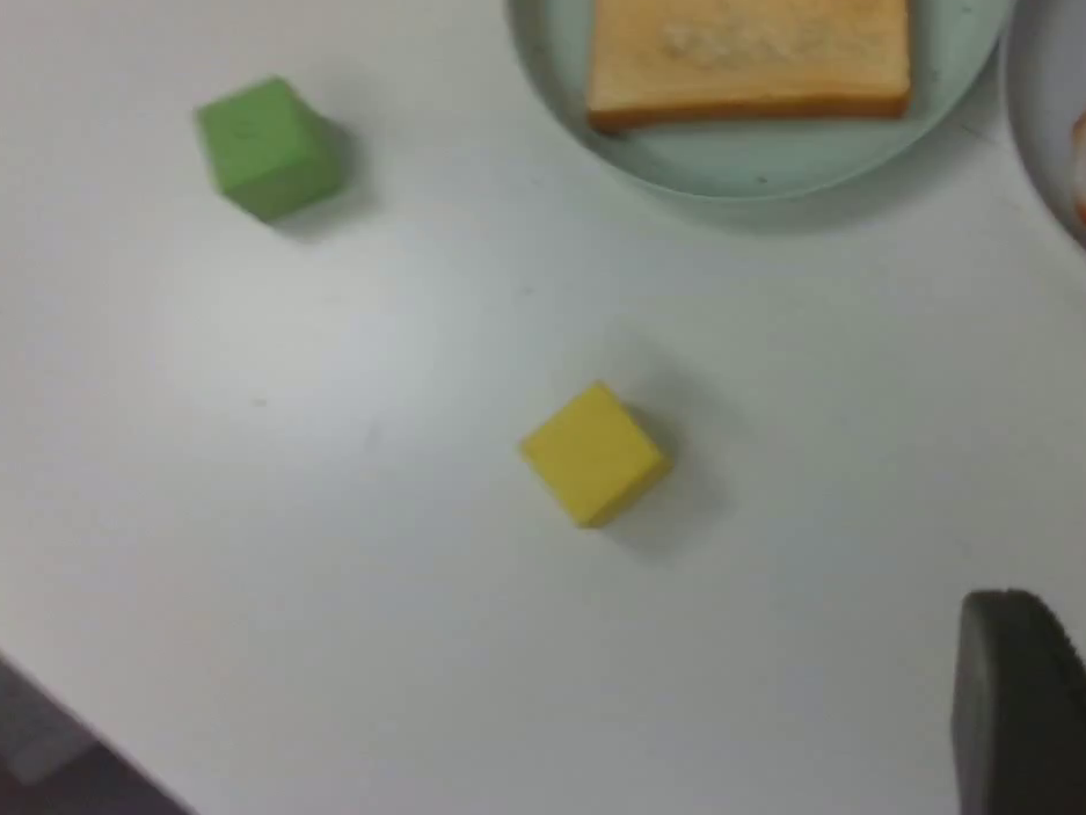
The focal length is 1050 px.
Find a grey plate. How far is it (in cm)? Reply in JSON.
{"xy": [1078, 19], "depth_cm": 39.3}
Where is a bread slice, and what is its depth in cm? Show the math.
Pixel: (713, 48)
Edges: (592, 56), (909, 56)
Size in pixels = 909 - 592 = 317 px
True size: about 11.5 cm
Depth = focal length * true size / size in pixels = 1050 * 11.5 / 317 = 38.1 cm
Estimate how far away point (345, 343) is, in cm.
39.8
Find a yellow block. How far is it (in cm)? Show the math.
Pixel: (595, 457)
Edges: (558, 413), (630, 502)
Size in pixels = sqrt((630 - 558)^2 + (502 - 413)^2) = 114 px
True size: about 3.8 cm
Depth = focal length * true size / size in pixels = 1050 * 3.8 / 114 = 35.0 cm
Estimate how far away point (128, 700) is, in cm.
37.8
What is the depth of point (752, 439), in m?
0.378
